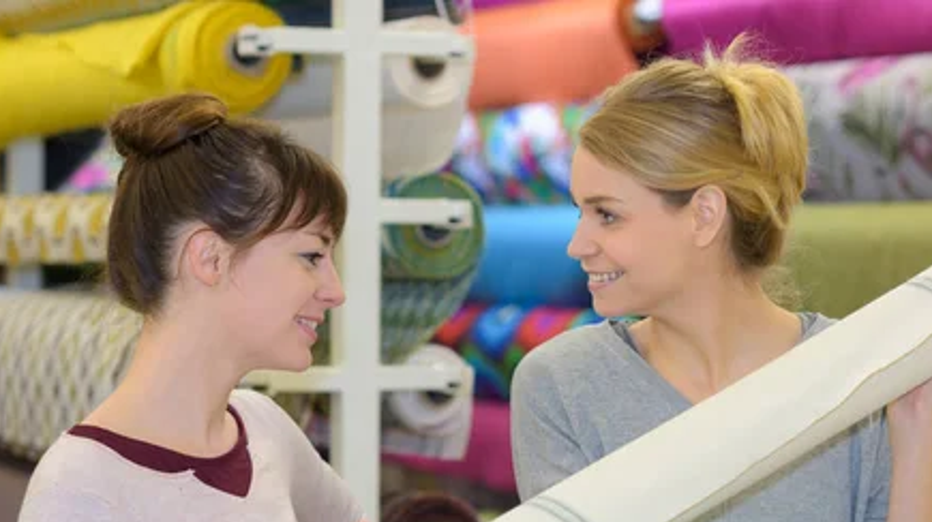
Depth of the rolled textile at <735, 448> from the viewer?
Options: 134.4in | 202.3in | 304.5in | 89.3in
89.3in
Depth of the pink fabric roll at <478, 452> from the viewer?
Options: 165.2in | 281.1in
165.2in
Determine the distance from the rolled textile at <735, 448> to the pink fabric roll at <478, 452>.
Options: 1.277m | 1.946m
1.946m
